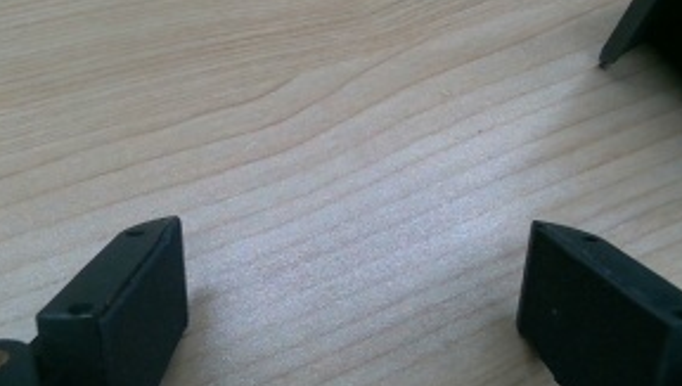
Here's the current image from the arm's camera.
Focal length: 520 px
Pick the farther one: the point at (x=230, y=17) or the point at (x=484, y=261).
The point at (x=230, y=17).
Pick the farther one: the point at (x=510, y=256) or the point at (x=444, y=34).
The point at (x=444, y=34).
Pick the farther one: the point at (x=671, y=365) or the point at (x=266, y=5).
The point at (x=266, y=5).
